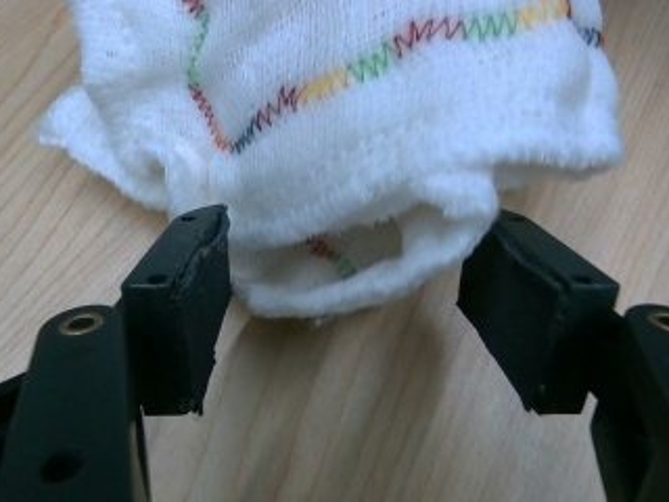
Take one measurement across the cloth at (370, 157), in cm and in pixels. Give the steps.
Real size ~ 13.3 cm
Opposite edges: (74, 157), (619, 157)
Size in pixels = 619 - 74 = 545 px
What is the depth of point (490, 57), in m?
0.08
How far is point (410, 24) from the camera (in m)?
0.08
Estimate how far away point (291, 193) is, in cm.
9.3
